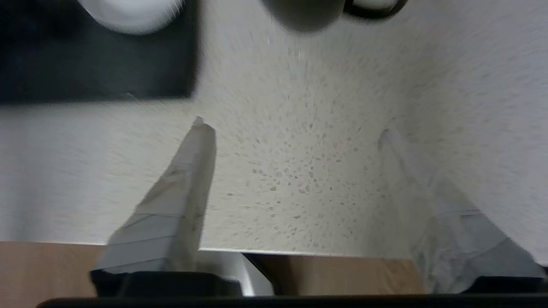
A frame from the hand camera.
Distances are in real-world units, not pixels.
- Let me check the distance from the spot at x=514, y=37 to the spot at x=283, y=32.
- 0.167 m
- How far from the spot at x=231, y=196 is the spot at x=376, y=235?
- 0.118 m
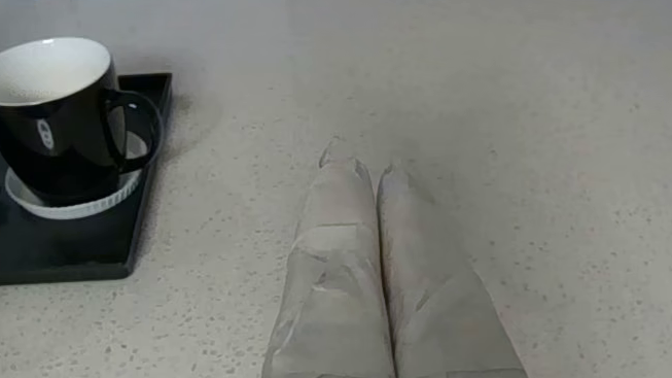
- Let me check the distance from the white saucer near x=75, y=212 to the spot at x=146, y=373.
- 0.140 m
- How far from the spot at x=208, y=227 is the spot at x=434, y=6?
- 0.368 m
